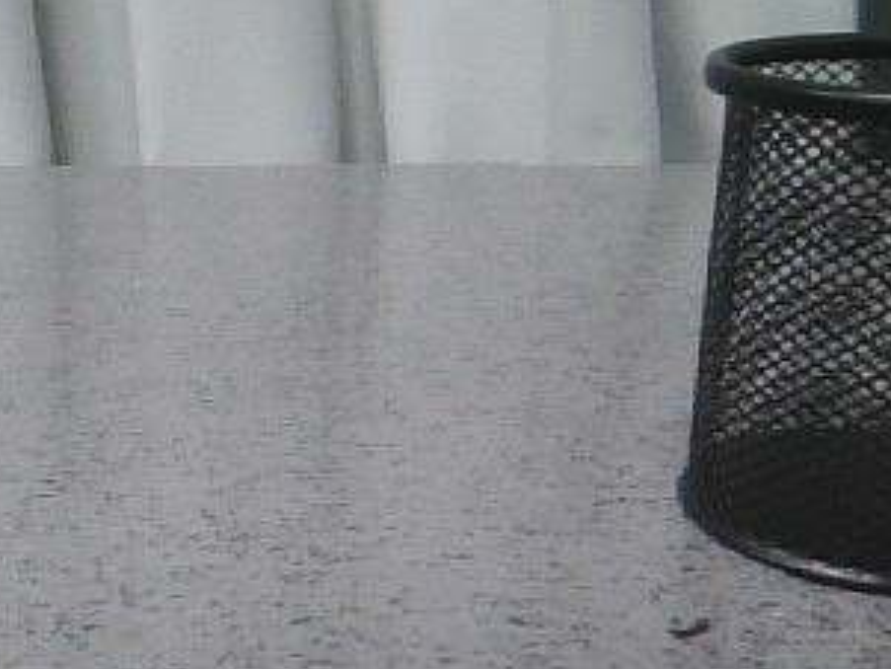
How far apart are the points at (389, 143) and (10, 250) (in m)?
0.193
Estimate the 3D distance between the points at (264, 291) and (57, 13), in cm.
16.5
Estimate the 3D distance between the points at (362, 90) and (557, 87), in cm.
10.8
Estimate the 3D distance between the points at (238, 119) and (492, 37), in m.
0.120
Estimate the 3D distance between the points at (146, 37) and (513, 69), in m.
0.166
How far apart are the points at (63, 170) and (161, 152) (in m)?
0.064
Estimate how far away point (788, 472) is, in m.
0.290
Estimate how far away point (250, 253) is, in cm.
69.1
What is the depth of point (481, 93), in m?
0.662
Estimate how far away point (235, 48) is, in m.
0.654
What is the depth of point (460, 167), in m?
0.676
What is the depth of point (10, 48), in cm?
65.5
